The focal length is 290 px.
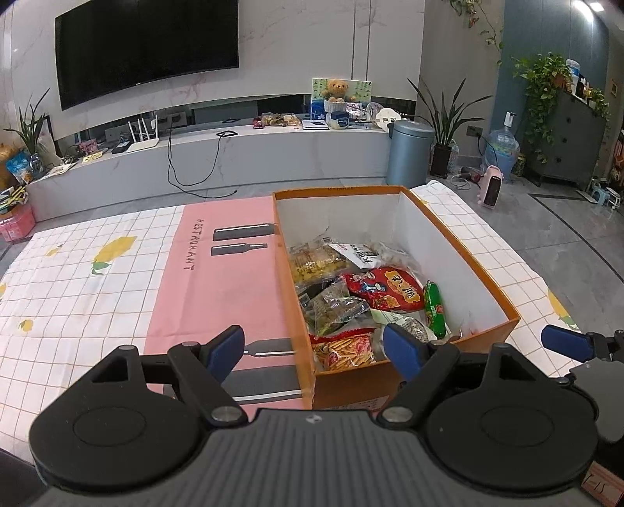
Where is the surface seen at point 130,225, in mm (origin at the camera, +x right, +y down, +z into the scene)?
(-419, -83, 564)

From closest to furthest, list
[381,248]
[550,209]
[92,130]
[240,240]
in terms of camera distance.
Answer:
1. [381,248]
2. [240,240]
3. [92,130]
4. [550,209]

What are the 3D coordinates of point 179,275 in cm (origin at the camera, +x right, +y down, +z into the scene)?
(-22.3, 2.3, 44.5)

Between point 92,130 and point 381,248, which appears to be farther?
point 92,130

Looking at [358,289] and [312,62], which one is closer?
[358,289]

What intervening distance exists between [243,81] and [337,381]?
5.846ft

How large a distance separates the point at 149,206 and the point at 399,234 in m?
1.500

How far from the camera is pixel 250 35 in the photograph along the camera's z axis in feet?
4.207

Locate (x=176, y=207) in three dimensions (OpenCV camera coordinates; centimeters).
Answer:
(-32.0, -12.6, 61.6)

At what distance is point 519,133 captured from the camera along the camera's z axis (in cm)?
195.2

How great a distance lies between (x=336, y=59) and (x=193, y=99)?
3.007 feet

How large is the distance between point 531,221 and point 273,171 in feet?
5.427

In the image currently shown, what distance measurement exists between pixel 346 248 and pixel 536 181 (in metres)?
2.658

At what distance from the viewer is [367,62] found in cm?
151.8

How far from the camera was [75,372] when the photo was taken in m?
0.281

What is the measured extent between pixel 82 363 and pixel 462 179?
2221 mm

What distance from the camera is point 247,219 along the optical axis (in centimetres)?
57.9

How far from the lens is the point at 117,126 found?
141.7cm

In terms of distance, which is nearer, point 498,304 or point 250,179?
point 498,304

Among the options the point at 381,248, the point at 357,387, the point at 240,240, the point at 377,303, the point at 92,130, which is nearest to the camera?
the point at 357,387

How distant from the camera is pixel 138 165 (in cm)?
139.4

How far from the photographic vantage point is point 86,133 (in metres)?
1.396

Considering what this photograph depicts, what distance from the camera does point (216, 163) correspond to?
1.512 m
